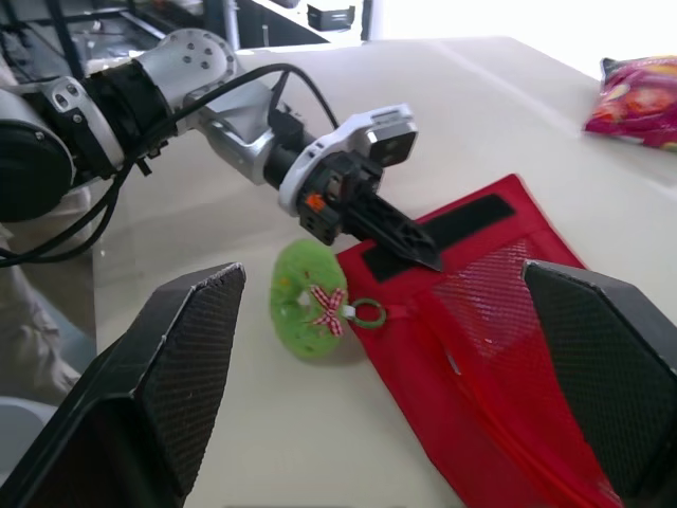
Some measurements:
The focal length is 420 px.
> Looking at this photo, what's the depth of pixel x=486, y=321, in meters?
0.269 m.
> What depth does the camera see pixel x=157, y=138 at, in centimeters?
29.5 cm.
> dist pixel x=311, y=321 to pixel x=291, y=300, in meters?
0.021 m.
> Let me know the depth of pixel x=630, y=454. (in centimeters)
6.5 cm.
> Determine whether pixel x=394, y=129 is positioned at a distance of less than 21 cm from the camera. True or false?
False.
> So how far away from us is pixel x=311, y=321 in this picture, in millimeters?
266 mm.
